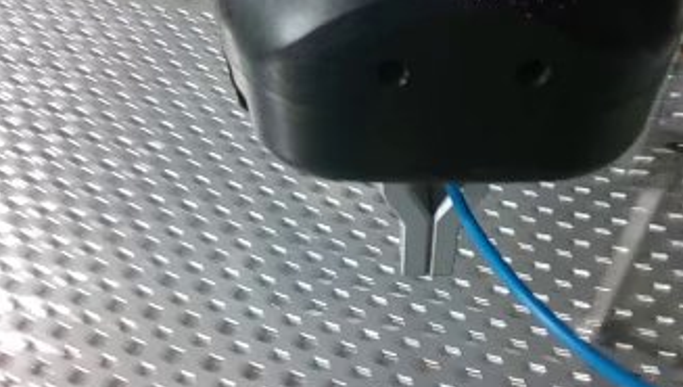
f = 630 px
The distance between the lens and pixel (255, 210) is 36.8 centimetres.
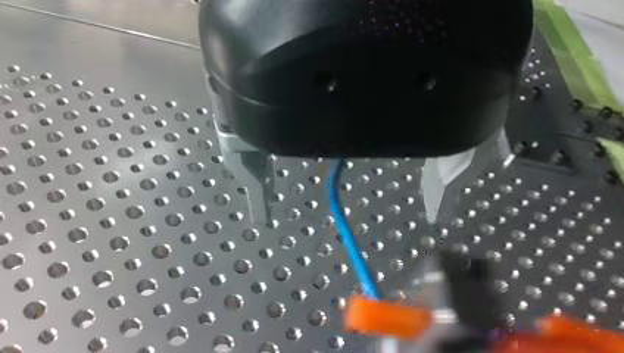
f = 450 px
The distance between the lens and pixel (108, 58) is 31.1 centimetres.
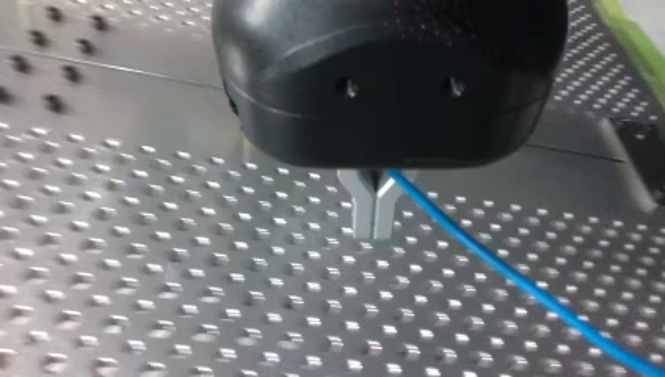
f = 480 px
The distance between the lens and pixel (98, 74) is 31.4 centimetres.
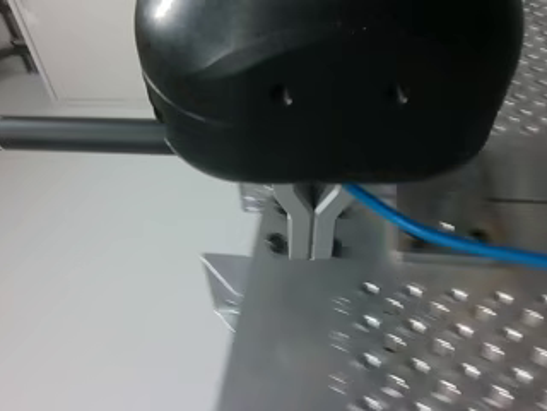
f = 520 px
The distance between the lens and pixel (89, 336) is 103.9 centimetres.
